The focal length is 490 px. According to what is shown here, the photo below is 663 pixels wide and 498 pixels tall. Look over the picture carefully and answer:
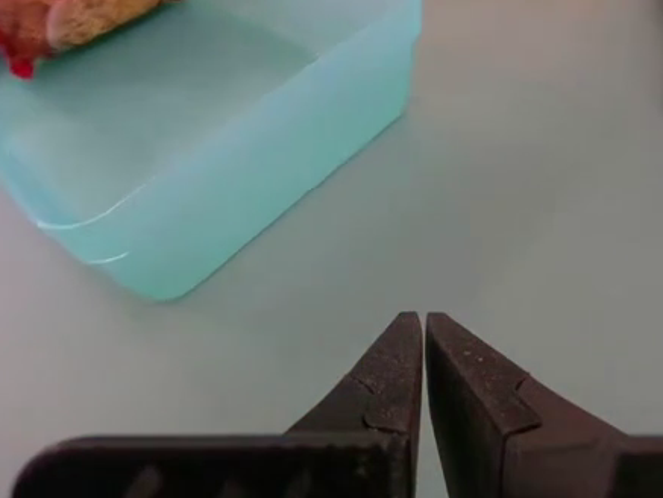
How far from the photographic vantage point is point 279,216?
0.233m

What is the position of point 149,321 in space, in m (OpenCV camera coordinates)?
(-0.075, 0.030, 0.213)

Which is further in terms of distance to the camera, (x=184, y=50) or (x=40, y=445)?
(x=184, y=50)

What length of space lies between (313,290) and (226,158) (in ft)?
0.209

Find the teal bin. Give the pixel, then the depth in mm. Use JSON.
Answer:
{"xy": [345, 108], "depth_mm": 217}

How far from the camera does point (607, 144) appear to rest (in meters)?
0.226

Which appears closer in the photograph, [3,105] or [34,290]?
[34,290]

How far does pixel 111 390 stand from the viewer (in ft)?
0.649

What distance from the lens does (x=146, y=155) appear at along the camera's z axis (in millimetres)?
271

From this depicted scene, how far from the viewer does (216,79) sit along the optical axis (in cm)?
29.9

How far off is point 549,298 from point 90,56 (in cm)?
31.6

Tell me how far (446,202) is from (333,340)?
8.2cm

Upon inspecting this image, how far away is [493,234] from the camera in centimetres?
20.9

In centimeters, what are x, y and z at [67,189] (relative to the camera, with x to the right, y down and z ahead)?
(-13.5, -3.1, 26.6)

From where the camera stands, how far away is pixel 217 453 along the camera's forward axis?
0.036 m

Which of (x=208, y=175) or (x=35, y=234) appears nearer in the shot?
(x=208, y=175)

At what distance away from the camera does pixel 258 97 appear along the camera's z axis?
0.285 meters

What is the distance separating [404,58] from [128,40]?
206 millimetres
